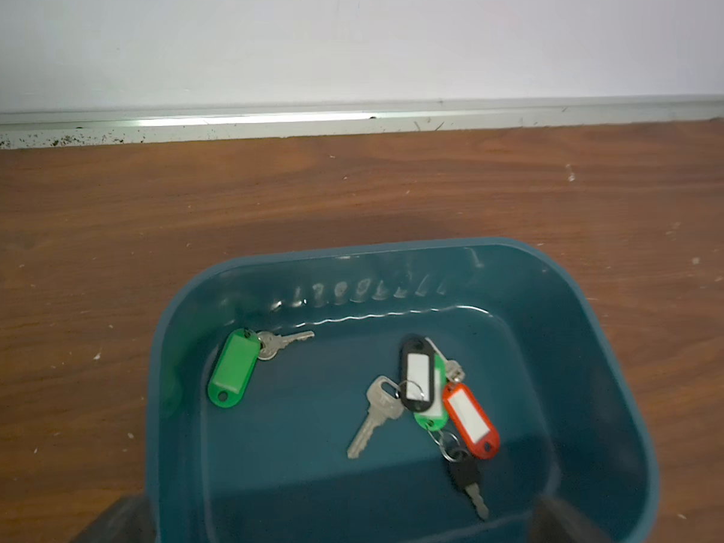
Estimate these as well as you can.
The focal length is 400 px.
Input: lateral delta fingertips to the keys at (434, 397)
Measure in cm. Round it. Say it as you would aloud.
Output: right seven centimetres
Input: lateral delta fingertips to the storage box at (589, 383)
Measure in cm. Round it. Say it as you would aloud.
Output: right sixteen centimetres
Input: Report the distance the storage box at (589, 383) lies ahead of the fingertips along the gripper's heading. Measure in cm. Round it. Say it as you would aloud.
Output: thirteen centimetres
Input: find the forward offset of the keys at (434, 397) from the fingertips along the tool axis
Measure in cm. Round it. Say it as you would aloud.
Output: fourteen centimetres
